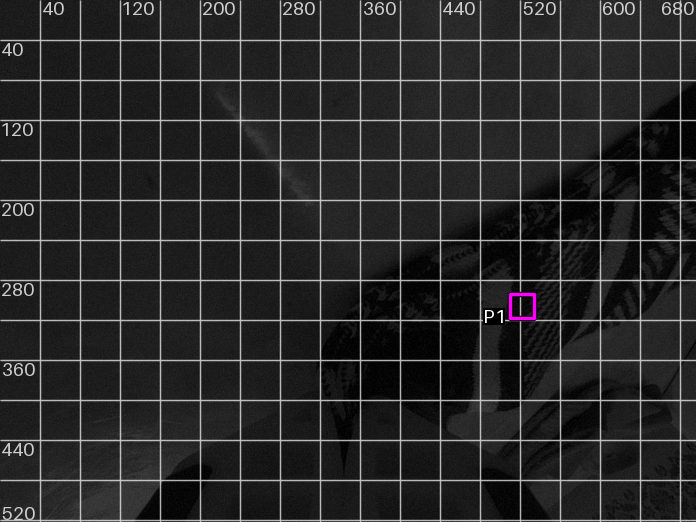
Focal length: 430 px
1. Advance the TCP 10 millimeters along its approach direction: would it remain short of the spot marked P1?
Yes.
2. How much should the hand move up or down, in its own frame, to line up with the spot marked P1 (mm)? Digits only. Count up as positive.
11
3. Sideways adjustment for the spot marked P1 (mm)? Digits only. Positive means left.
-49
